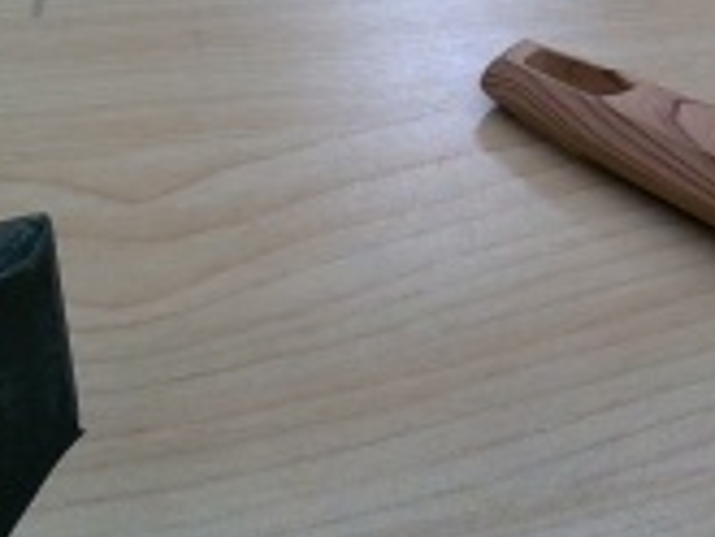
Question: So which is further, the spot at (136,145) or the spot at (448,309)?
Answer: My answer is the spot at (136,145).

Question: Need the farther of the spot at (448,145) and the spot at (240,491) from the camera.
Answer: The spot at (448,145), I'd say.

Question: Calculate the distance from the spot at (448,145) to the spot at (231,171).
Answer: 4.2 centimeters

Question: What distance separates the spot at (491,19) from the camera?
Answer: That's 21.4 centimeters.

Question: What distance separates the spot at (231,171) from the camera?
Answer: 17.9 centimeters.

Question: What is the true 3D distance from the spot at (691,465) to the spot at (491,19)?
Answer: roughly 11.9 centimeters

Question: please estimate depth for the spot at (691,465)
Answer: Maybe 13.4 centimeters.

Question: What's the length of the vector from the spot at (448,309) to the spot at (136,145)?
Answer: Just about 7.1 centimeters.

